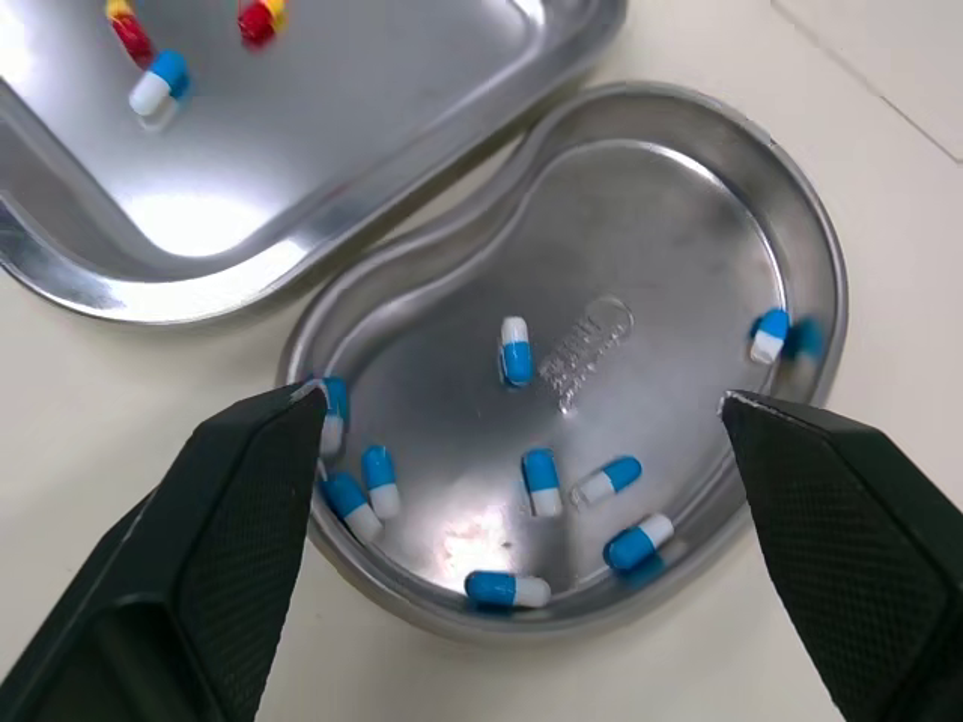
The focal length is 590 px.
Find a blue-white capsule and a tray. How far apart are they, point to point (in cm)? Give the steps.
Blue-white capsule: pixel (637, 542), depth ≈ 15.5 cm
Tray: pixel (647, 224), depth ≈ 19.8 cm
Gap in the image plane ≈ 9.5 cm
Depth gap = 19.8 − 15.5 = 4.3 cm
Distance = √(gap in the image plane² + depth gap²) = √(9.5² + 4.3²) = 10.4 cm
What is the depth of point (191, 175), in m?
0.177
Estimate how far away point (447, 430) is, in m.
0.163
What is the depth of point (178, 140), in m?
0.181
